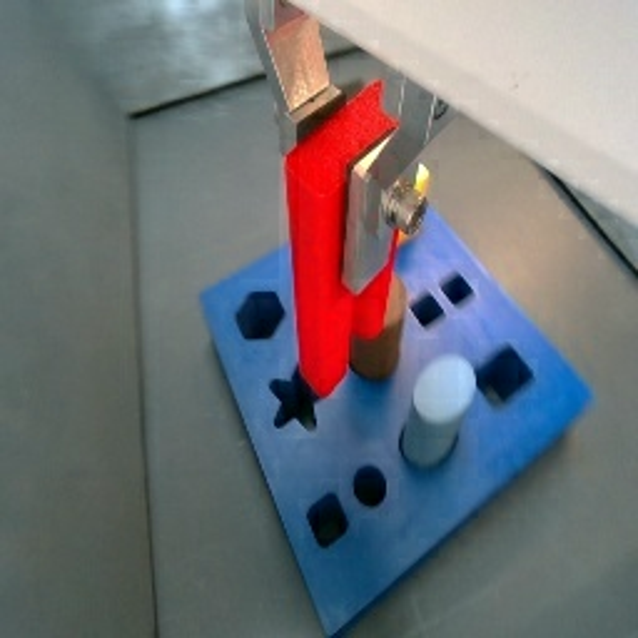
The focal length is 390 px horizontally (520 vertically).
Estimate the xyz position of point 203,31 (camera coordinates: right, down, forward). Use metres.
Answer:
(-0.162, -0.327, 0.579)

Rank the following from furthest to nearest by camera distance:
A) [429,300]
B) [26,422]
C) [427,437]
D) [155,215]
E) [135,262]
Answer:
[155,215], [135,262], [429,300], [26,422], [427,437]

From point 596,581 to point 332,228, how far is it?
290 mm

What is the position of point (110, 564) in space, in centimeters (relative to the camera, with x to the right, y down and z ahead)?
(-14.0, 12.7, 26.9)

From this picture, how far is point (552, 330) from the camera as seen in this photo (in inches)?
14.56

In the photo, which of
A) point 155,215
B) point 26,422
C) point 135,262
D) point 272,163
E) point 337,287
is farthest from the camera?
point 272,163

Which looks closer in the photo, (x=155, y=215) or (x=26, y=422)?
(x=26, y=422)

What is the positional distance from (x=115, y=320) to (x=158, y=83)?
1.092ft

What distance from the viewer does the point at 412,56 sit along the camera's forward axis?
0.251 feet

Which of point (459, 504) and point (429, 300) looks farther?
point (429, 300)

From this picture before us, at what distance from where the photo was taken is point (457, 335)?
1.030 feet

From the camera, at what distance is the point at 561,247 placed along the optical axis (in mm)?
417

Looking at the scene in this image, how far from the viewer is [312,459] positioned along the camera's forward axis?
0.895 ft

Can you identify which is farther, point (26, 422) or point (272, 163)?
point (272, 163)

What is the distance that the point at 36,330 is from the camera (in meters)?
0.31

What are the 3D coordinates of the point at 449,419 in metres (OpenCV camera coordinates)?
(0.081, 0.043, 0.228)

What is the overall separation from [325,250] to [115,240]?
14.62 inches

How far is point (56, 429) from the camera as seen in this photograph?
11.25 inches

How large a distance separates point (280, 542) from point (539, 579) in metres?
0.19

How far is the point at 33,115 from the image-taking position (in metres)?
0.42

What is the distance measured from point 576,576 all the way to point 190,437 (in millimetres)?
307

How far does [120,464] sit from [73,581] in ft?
0.24

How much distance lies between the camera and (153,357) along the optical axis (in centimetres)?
38.1
